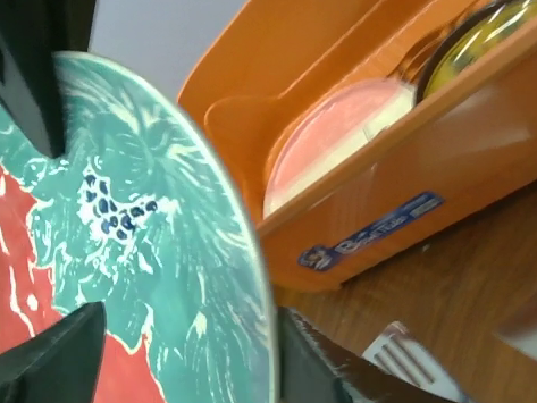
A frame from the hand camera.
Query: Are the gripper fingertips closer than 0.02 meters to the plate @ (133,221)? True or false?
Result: false
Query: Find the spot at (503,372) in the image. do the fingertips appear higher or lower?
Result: higher
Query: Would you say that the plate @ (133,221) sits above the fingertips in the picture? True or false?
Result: true
